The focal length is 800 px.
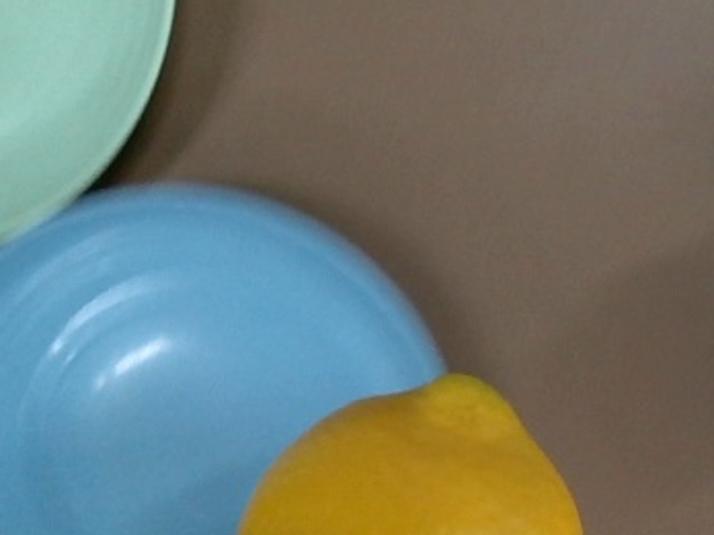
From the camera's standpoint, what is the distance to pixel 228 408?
1.005 feet

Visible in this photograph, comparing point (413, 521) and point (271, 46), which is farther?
point (271, 46)

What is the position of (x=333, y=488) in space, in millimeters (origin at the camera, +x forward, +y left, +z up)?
(119, 3, -33)

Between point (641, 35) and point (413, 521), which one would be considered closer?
point (413, 521)

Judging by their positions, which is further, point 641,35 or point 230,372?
point 230,372

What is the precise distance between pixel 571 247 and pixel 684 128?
0.060 m

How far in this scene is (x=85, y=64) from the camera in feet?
0.985

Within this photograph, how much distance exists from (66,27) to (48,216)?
2.72 inches

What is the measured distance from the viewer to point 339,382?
296 mm

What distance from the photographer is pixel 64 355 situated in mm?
313

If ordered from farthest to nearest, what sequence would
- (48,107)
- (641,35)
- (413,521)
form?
(48,107) > (641,35) > (413,521)

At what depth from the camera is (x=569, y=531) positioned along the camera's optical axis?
12.3 cm

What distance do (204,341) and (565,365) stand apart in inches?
5.36

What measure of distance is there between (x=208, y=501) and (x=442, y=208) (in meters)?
0.144

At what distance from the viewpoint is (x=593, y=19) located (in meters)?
0.282

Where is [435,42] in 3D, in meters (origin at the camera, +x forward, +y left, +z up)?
(0.291, -0.029, 0.082)

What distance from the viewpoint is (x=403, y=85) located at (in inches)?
11.55

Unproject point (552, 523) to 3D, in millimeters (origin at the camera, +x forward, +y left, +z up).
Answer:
(119, -30, -40)

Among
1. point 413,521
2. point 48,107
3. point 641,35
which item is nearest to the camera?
point 413,521

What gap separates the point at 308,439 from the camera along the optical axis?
0.135 metres

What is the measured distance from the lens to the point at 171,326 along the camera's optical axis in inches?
12.12

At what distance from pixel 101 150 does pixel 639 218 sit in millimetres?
192

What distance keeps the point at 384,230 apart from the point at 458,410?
17.1cm
